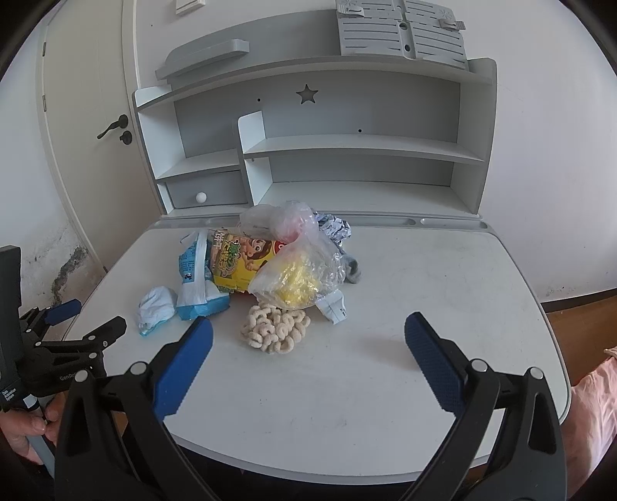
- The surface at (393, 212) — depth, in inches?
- 17.2 in.
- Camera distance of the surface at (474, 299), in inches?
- 10.1 in.
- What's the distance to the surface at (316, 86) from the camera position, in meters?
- 0.432 m.
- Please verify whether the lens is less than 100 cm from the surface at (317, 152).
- Yes.
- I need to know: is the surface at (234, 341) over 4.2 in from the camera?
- Yes.
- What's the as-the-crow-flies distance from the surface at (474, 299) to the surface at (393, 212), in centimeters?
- 23.7 cm.
